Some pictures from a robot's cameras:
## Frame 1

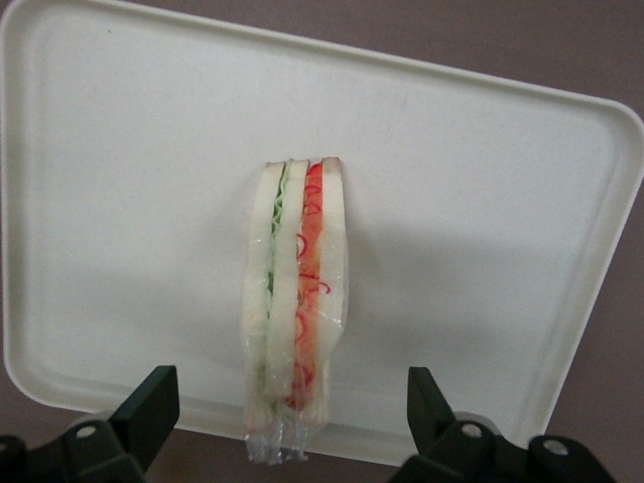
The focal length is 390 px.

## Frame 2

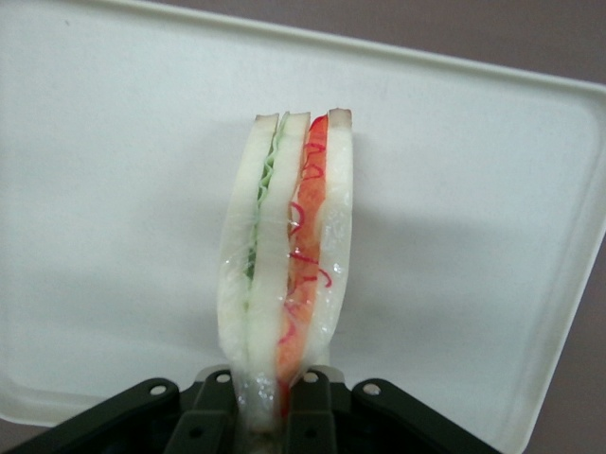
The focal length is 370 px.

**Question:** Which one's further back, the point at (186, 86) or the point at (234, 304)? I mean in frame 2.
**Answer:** It would be the point at (186, 86).

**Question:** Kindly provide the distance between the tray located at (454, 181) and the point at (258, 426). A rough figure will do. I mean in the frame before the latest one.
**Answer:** roughly 179 mm

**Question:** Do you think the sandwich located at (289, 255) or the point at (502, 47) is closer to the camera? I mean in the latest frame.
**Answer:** It's the sandwich located at (289, 255).

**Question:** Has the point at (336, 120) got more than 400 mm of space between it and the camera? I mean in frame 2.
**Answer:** Nope

